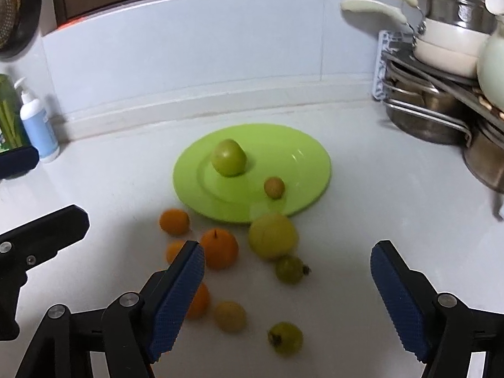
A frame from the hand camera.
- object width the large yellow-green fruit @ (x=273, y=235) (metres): 0.047
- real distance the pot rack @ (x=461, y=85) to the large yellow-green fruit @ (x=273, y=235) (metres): 0.367
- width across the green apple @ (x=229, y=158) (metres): 0.047
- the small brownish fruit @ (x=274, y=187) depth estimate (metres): 0.335
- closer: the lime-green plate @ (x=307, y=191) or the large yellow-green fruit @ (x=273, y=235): large yellow-green fruit
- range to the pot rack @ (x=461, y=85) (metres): 0.366
